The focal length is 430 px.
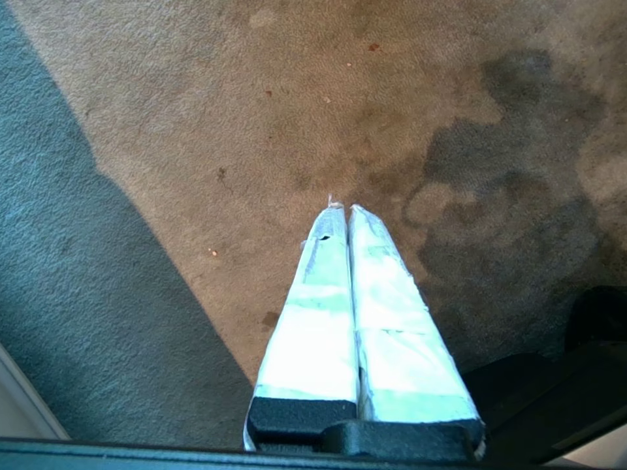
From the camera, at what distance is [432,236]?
502 millimetres

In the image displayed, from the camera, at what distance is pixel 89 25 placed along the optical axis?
45.5cm

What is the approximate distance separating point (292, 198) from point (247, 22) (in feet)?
0.636

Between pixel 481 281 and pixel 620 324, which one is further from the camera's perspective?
pixel 481 281

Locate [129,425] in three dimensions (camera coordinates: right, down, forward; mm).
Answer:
(-249, 259, 563)

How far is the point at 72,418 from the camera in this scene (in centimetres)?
56.1

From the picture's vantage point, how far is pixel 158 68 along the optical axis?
464 mm

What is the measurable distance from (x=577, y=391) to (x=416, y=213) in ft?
0.766

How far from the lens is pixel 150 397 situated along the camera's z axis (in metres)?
0.553

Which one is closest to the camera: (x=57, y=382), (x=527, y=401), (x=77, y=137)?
(x=527, y=401)

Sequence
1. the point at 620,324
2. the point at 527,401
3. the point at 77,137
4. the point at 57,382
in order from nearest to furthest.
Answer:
the point at 527,401, the point at 620,324, the point at 77,137, the point at 57,382

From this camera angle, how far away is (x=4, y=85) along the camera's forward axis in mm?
470

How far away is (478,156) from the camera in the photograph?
1.579 feet

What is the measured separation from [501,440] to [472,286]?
0.624 feet

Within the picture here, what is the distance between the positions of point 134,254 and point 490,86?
451 mm

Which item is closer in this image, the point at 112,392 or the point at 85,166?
the point at 85,166

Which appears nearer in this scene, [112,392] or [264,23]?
[264,23]

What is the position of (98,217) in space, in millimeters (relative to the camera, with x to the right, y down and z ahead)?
(-257, -21, 501)

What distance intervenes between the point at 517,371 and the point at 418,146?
287 millimetres

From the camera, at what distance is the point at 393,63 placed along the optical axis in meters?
0.461

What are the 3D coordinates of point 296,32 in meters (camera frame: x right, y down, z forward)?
(-0.018, -0.215, 0.455)

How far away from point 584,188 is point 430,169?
0.178m

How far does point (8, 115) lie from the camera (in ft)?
1.565
